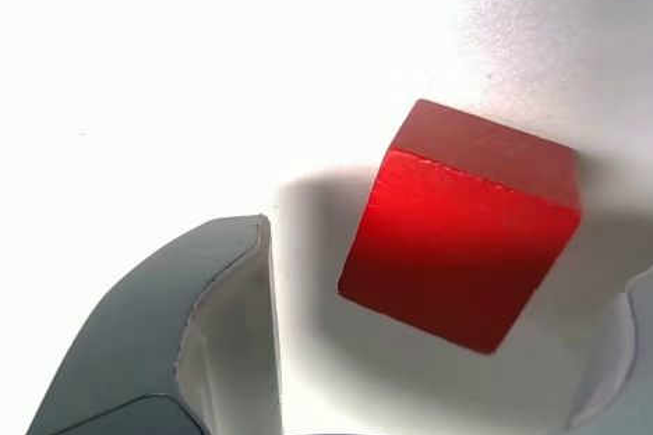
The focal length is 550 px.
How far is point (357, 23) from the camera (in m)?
0.138
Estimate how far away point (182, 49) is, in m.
0.160
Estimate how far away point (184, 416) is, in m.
0.074
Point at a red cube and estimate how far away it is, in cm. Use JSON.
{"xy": [458, 229], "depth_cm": 11.4}
